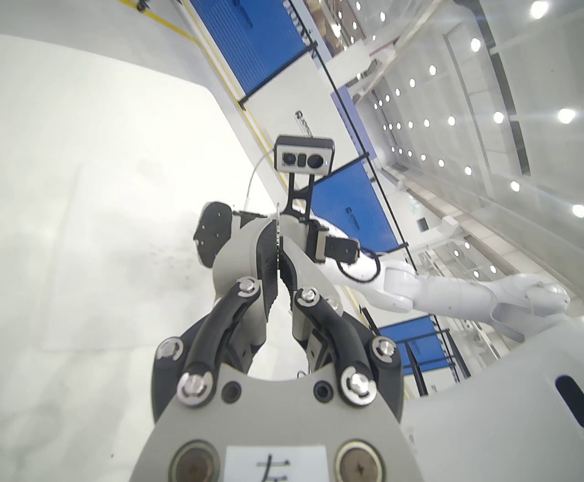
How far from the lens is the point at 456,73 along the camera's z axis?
4.305 m

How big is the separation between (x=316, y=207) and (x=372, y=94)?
5733 millimetres

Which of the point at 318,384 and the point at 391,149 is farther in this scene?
the point at 391,149

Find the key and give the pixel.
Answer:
[278,218]

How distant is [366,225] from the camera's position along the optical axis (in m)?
3.162

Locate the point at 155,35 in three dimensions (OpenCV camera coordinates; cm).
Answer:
(-106.8, -170.2, 167.3)

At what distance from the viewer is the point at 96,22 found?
115.6cm

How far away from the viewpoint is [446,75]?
4528 millimetres

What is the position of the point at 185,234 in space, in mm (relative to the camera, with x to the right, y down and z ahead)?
(-151, -10, 332)

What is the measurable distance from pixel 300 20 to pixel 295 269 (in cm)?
319.4

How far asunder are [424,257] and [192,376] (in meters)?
7.432

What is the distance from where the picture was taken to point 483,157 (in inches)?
190.03

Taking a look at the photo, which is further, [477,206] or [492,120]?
[477,206]

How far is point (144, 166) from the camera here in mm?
310

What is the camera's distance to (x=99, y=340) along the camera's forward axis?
0.635 ft

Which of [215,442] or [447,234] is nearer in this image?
[215,442]

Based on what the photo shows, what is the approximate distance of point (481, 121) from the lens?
4468 millimetres

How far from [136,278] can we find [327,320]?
0.249 m
